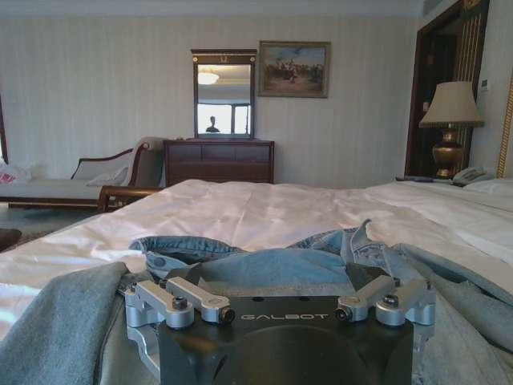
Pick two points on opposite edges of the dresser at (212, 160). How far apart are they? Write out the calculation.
Real size ≈ 114.1 cm
Opposite edges: (165, 162), (273, 159)
Size in pixels = √((273 − 165)² + (162 − 159)²) = 108 px
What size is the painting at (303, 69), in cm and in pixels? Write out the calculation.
Real size ≈ 77.5 cm
Opposite edges: (260, 68), (328, 70)
Size in pixels = √((328 − 260)² + (70 − 68)²) = 68 px
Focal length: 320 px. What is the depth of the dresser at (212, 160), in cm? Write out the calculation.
Distance = focal length × real size / size in pixels = 320 × 114.1 / 108 = 338.1 cm
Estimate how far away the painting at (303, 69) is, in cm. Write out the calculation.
Distance = focal length × real size / size in pixels = 320 × 77.5 / 68 = 364.7 cm
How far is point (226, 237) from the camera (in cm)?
82.9
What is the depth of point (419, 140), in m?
3.533
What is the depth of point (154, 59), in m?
3.637
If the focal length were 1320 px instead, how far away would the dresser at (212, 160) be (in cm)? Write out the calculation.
Distance = focal length × real size / size in pixels = 1320 × 114.1 / 108 = 1394.6 cm
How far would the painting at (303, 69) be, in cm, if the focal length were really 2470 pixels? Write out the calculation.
Distance = focal length × real size / size in pixels = 2470 × 77.5 / 68 = 2815.1 cm
